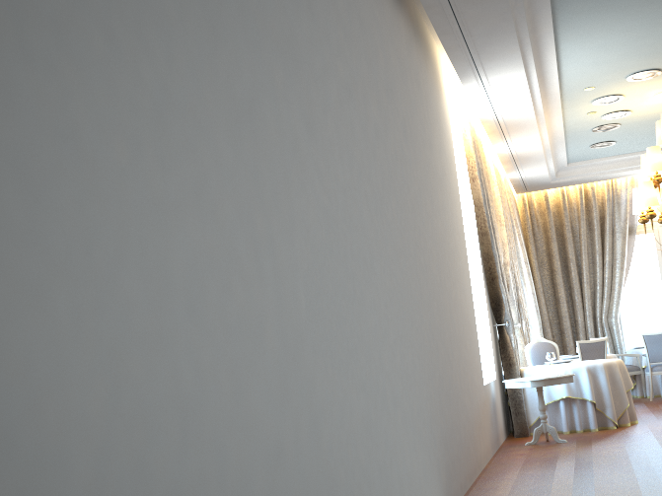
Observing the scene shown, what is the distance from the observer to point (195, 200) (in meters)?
2.81

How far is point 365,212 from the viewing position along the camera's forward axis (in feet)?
16.9

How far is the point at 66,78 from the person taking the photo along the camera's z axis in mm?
2155

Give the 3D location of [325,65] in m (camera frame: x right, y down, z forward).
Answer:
(-0.03, -0.98, 4.72)

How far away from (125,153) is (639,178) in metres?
16.3

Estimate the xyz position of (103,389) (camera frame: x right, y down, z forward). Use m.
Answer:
(-0.55, 0.35, 2.11)

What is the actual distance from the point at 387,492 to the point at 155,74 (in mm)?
2890

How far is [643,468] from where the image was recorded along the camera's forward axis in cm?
762

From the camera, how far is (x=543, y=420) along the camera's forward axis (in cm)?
1022

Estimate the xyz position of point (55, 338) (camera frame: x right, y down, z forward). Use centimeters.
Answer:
(-62, 20, 195)

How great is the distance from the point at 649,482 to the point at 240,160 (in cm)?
513

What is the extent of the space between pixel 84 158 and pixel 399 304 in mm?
3759

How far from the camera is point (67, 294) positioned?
79.5 inches

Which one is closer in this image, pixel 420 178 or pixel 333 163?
pixel 333 163

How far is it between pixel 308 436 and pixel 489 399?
6749 millimetres

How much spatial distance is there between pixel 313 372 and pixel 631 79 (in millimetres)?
8742

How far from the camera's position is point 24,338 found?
1.84 meters

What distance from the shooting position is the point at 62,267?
2014 millimetres

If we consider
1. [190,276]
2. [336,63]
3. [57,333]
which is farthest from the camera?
[336,63]

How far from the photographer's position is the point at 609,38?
955 cm

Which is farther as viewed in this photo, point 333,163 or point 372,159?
point 372,159

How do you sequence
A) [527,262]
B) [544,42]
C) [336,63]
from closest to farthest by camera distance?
1. [336,63]
2. [544,42]
3. [527,262]

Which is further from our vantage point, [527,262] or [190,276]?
[527,262]
